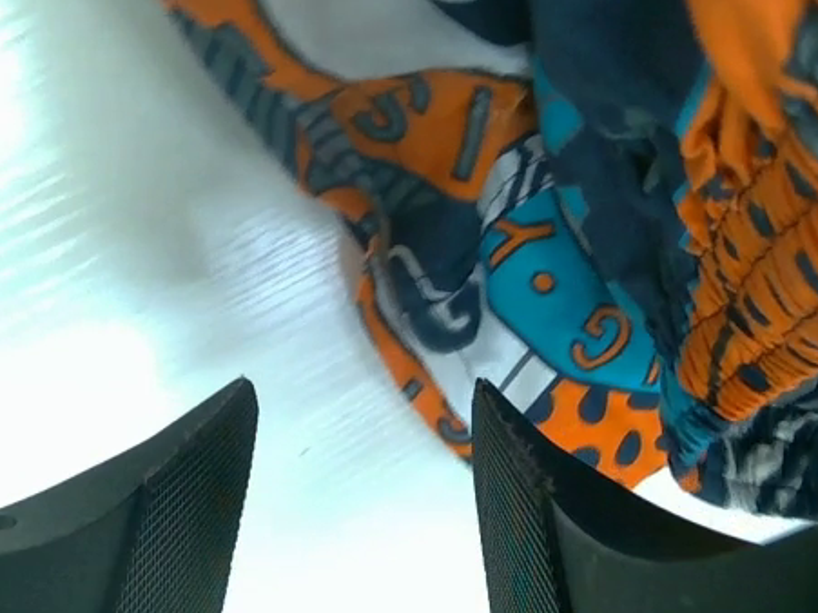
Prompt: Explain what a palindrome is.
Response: A palindrome is a word or phrase that reads the same forwards and backwards.

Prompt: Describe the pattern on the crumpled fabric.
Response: The fabric has a busy patchwork print with letters, spots and stripes.

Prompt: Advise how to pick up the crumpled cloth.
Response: Pinch a loose fold and lift gently.

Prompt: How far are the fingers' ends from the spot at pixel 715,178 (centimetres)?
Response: 8.0

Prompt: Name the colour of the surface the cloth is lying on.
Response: White.

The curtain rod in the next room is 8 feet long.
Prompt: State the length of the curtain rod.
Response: 8 feet.

